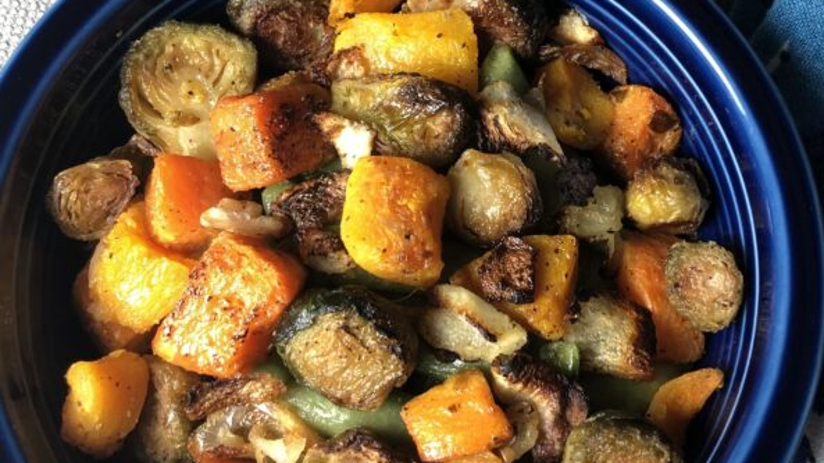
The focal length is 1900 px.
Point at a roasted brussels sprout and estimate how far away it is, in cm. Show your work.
Pixel: (348, 344)
Edges: (279, 323), (413, 367)
Size in the image = √((413 − 279)² + (367 − 323)²) = 141 px
True size ≈ 3.0 cm
Distance = focal length × true size ÷ size in the image = 1900 × 3.0 ÷ 141 = 40.4 cm
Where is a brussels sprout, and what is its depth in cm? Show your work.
Pixel: (410, 116)
Edges: (331, 89), (475, 136)
Size in the image = √((475 − 331)² + (136 − 89)²) = 151 px
True size ≈ 3.4 cm
Distance = focal length × true size ÷ size in the image = 1900 × 3.4 ÷ 151 = 42.8 cm
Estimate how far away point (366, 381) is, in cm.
39.8
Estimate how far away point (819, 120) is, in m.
0.466
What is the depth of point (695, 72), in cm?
43.3
